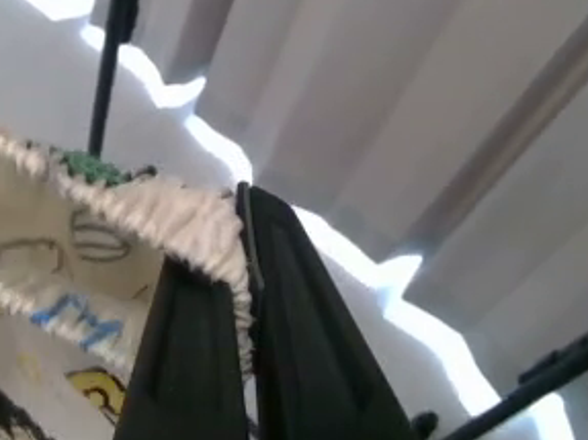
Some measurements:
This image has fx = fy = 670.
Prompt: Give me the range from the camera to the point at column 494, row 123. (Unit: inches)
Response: about 43.3in

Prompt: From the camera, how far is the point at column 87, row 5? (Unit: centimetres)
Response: about 155.2cm

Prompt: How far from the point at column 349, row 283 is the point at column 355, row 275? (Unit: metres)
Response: about 0.023m

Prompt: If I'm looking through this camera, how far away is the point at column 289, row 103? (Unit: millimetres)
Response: about 1278mm

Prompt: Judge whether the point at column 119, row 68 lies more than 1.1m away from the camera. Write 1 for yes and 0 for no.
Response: 1

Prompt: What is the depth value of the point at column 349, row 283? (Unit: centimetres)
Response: about 137.5cm

